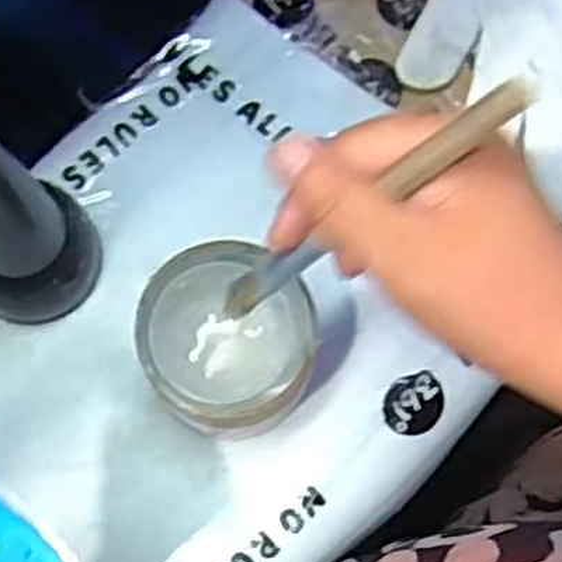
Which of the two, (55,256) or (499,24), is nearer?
(55,256)

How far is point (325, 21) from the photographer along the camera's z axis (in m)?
0.53

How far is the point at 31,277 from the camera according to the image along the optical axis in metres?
0.44

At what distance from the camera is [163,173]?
1.623ft

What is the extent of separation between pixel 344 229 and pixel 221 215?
0.18 m

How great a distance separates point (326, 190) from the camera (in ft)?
1.02

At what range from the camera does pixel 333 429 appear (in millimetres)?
452

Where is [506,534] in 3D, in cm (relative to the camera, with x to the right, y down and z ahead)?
(8.5, 9.5, 33.8)

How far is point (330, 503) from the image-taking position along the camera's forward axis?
441mm

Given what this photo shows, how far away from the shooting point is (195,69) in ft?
1.68

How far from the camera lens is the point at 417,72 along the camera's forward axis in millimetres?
514

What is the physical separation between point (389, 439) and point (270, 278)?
0.13 m

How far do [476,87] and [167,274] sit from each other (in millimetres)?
206

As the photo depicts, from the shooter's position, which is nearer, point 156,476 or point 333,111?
point 156,476

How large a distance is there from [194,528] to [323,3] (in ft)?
0.96

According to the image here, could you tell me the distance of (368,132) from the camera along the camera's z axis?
0.33 m

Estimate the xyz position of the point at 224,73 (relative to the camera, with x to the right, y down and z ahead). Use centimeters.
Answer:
(-3.1, -10.8, 51.3)

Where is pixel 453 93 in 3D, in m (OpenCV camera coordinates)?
(0.092, -0.098, 0.517)

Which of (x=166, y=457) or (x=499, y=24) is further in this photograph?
(x=499, y=24)

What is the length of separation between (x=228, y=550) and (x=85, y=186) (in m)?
0.20

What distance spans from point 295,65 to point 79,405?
0.707ft
